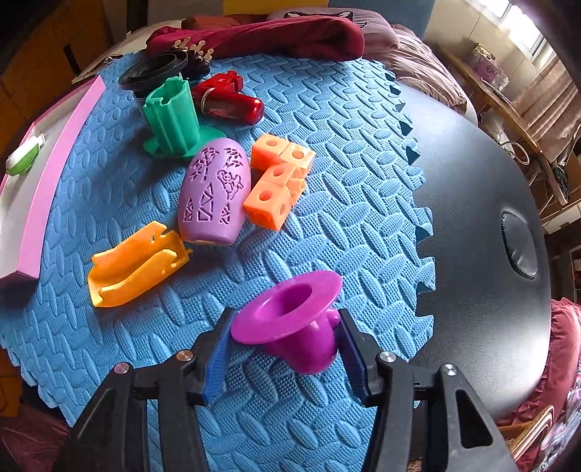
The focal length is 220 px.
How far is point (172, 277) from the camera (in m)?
0.128
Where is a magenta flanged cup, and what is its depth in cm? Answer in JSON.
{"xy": [291, 318], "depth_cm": 8.7}
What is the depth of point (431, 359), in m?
0.129
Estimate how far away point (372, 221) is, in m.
0.153
